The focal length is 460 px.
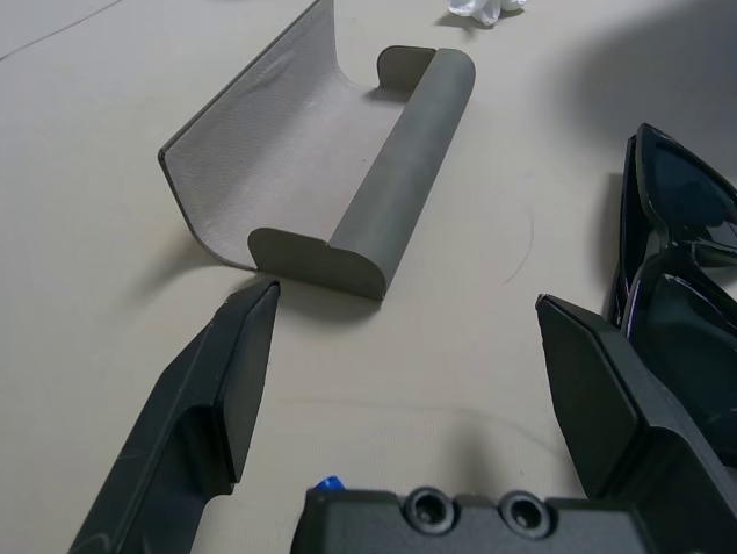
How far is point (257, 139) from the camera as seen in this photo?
21.9 cm

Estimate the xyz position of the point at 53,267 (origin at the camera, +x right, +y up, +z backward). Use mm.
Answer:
(-150, 4, -216)

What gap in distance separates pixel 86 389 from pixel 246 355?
0.11 metres

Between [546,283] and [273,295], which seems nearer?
[273,295]

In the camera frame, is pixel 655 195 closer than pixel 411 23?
Yes

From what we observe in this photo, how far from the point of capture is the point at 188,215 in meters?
0.19

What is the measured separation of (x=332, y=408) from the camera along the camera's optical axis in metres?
0.16

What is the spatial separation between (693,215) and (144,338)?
219 millimetres

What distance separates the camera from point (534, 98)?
26.6 cm

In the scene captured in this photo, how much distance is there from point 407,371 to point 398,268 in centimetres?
4.8

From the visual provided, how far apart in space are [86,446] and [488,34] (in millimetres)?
339

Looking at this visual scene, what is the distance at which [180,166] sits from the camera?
173 millimetres

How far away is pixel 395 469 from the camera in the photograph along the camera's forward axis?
0.14 m

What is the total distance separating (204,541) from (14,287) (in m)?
0.16

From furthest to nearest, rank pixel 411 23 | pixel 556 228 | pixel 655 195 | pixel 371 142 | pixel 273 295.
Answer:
pixel 411 23, pixel 371 142, pixel 556 228, pixel 655 195, pixel 273 295

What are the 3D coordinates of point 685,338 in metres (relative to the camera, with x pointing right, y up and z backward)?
(0.102, -0.020, -0.147)

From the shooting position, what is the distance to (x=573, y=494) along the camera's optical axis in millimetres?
134

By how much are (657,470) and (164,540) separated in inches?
3.25

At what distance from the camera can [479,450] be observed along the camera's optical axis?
0.14m

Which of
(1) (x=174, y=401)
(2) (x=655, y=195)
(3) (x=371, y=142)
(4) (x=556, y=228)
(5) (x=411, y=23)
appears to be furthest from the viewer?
(5) (x=411, y=23)

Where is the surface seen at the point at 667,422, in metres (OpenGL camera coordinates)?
(0.050, -0.024, -0.076)

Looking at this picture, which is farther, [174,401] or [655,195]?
[655,195]

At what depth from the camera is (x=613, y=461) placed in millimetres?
84
